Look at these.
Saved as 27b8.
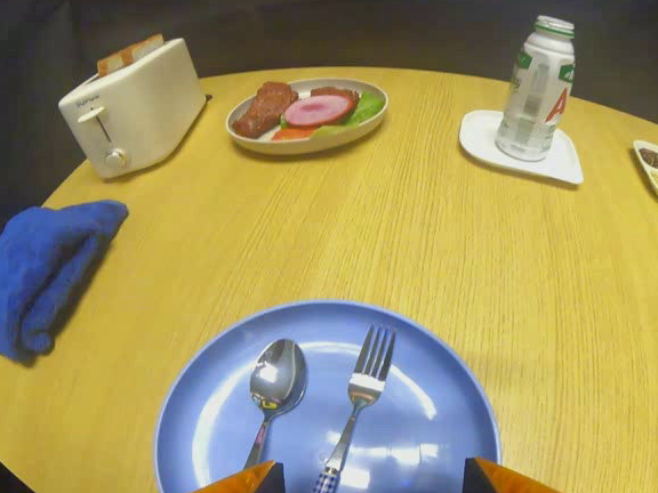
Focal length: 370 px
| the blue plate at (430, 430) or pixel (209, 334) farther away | pixel (209, 334) |
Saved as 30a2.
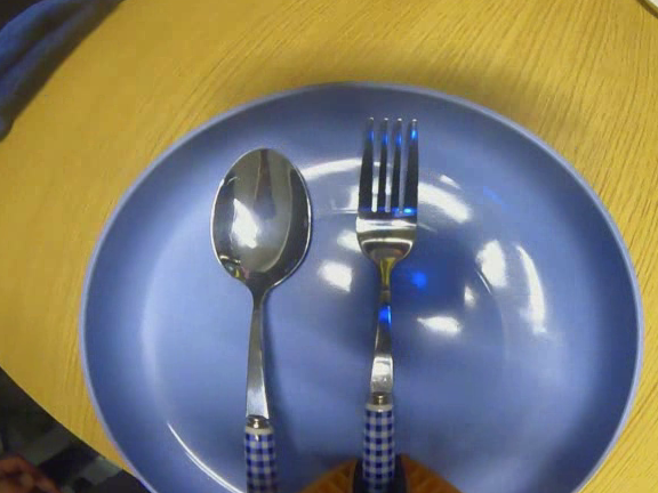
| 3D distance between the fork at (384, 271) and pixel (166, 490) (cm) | 13.9 |
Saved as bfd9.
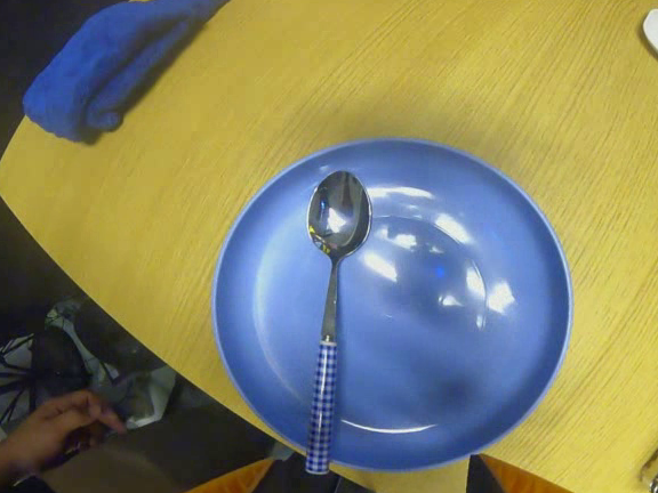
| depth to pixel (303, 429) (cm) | 21.9 |
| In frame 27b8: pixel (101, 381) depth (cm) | 26.6 |
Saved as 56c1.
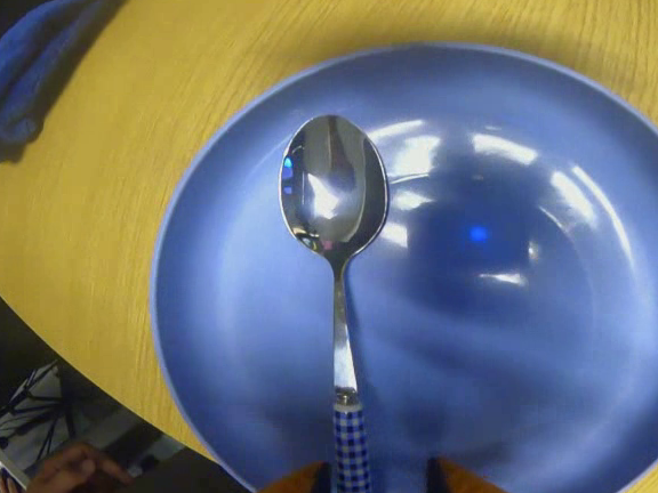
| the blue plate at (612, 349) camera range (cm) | 11.6 |
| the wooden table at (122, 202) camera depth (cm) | 22.6 |
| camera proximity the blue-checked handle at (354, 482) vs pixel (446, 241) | blue-checked handle at (354, 482) |
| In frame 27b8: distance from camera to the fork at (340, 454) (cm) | 18.8 |
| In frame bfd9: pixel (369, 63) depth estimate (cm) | 26.7 |
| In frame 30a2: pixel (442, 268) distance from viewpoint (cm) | 13.4 |
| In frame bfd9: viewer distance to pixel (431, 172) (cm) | 21.8 |
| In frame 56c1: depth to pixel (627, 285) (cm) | 11.5 |
